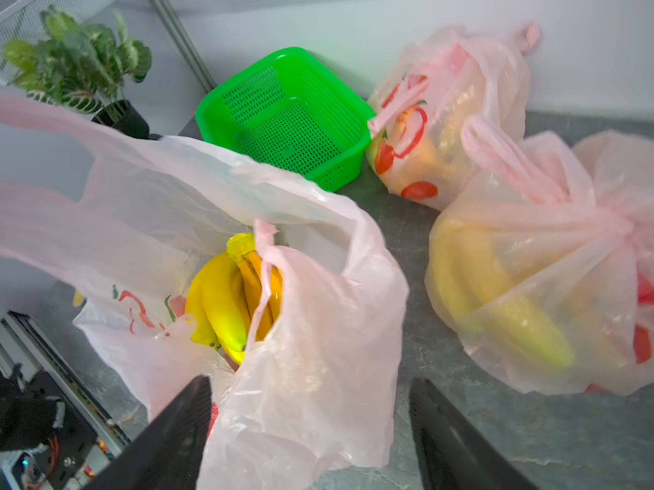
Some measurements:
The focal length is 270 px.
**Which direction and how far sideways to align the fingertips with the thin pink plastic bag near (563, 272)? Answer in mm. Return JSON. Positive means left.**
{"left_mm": -211}

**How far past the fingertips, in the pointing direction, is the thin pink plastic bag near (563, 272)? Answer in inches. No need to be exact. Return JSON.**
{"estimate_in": 5}

